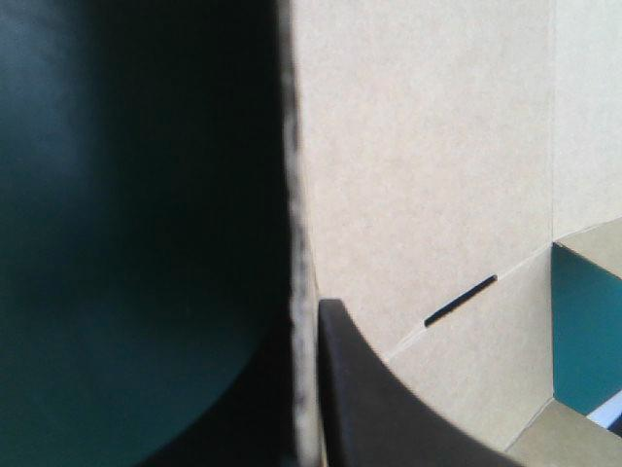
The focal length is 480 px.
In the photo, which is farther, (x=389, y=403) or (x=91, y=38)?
(x=91, y=38)

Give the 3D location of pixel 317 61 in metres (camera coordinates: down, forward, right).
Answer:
(-0.058, 0.190, 0.004)

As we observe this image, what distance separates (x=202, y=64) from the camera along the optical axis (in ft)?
0.544

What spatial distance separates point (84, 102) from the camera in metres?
0.150

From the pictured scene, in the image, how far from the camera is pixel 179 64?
162 millimetres

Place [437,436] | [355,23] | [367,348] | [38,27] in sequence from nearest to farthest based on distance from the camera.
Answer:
1. [437,436]
2. [367,348]
3. [38,27]
4. [355,23]

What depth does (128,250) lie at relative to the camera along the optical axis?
164 millimetres

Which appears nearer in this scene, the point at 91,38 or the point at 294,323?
the point at 294,323

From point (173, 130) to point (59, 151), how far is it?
35 millimetres

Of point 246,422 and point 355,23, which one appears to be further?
point 355,23

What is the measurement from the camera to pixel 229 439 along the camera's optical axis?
0.211 ft

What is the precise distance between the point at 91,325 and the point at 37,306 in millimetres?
18

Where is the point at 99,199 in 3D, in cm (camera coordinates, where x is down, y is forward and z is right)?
(-0.3, 15.7, -6.7)

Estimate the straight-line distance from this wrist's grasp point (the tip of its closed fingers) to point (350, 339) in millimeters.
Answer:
27

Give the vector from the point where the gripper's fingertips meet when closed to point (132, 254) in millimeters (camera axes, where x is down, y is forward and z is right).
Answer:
(-16, 44, -61)

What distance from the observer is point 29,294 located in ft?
0.496

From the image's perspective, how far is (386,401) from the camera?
0.074 m

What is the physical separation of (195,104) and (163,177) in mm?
28

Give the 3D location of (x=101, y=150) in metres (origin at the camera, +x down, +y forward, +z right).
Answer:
(-0.019, 0.155, -0.066)

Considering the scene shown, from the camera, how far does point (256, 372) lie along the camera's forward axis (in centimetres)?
8.4

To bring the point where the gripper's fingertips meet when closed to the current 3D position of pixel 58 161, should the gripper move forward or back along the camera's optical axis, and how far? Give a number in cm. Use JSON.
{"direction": "forward", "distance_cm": 3.0}

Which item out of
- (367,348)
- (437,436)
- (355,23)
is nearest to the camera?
(437,436)

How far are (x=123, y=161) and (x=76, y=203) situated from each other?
20 millimetres

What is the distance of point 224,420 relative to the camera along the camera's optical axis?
69mm

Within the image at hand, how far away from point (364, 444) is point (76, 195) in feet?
0.416
